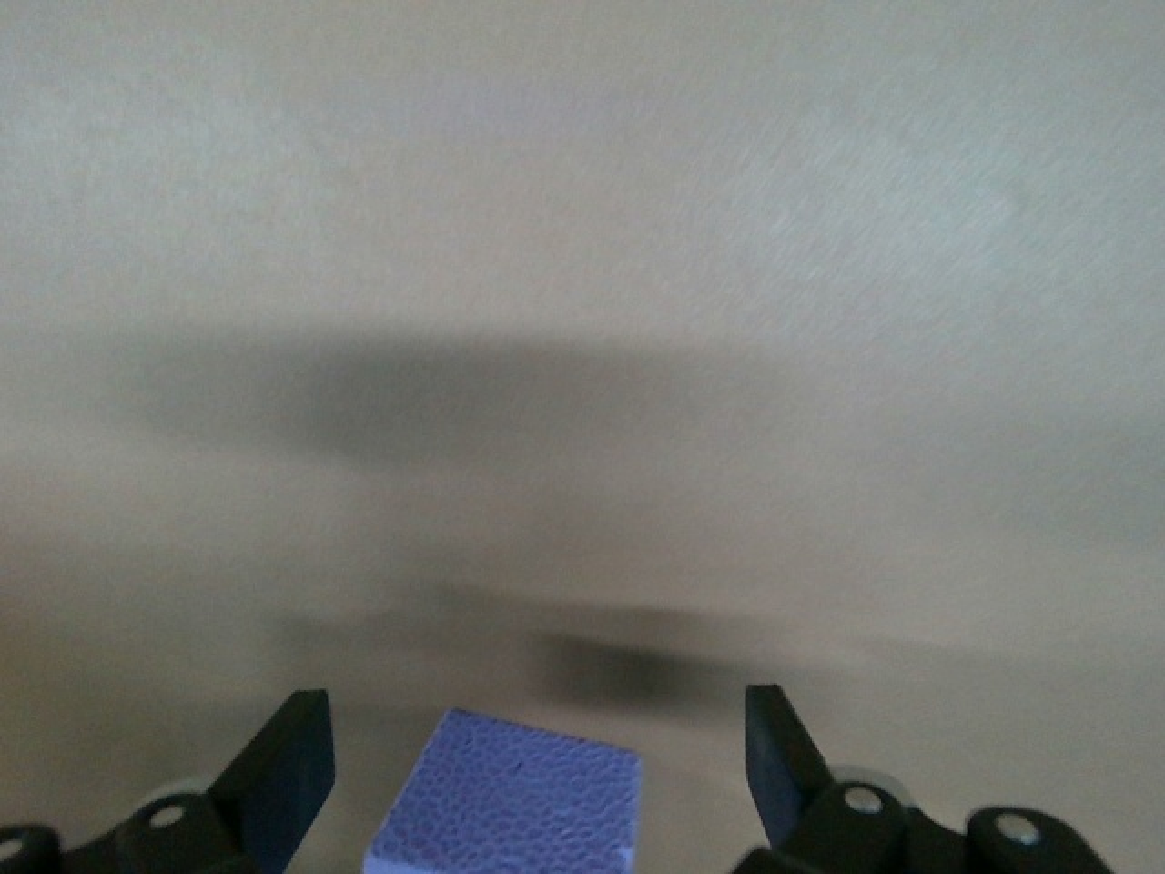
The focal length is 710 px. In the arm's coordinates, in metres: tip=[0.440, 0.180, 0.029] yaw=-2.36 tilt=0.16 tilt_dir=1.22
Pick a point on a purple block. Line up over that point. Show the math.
Purple block: pixel (503, 796)
Spot straight below the gripper: (564, 631)
Error right in the picture ≈ -0.013 m
Error up in the picture ≈ -0.035 m
Picture right, in the arm's axes = (cos(yaw), sin(yaw)) = (cos(-2.36), sin(-2.36)) = (-0.710, -0.704)
Picture up, in the arm's axes = (-sin(yaw), cos(yaw)) = (0.704, -0.710)
Move = error right × picture right + error up × picture up = -0.013 × (-0.710, -0.704) + (-0.035) × (0.704, -0.710) = (-0.015, 0.034) m
Goal = tip + move = (0.440, 0.180) + (-0.015, 0.034) = (0.425, 0.214) m
Length of the move = √((-0.015)² + 0.034²) = 0.037 m
Lined up already (within 0.02 m)? 0.037 ≥ 0.02, so no
